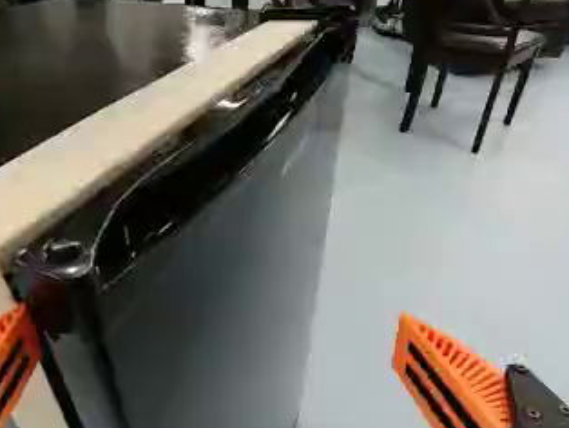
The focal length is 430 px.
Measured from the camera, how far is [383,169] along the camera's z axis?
1953 millimetres

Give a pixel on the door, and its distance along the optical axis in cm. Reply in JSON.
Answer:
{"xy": [229, 252], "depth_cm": 27.4}

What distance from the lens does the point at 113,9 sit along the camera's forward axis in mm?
511

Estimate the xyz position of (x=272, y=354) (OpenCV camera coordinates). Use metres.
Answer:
(-0.014, 0.160, 0.491)

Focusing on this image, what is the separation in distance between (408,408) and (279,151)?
0.864m

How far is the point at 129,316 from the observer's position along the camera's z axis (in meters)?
0.178

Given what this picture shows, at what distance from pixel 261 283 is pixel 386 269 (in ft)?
3.567

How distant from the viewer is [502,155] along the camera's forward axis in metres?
2.127

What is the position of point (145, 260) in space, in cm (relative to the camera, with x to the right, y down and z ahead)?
(-5.9, 2.0, 17.8)

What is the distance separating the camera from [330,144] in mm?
528

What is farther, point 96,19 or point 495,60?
point 495,60

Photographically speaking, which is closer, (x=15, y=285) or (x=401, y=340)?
(x=15, y=285)

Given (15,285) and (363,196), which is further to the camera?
(363,196)

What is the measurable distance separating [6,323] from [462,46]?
2.197m

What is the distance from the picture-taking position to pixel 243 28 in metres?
0.447

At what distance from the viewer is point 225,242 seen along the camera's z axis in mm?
263

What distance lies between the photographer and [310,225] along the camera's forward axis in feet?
1.715

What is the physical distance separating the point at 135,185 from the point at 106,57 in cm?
21.5
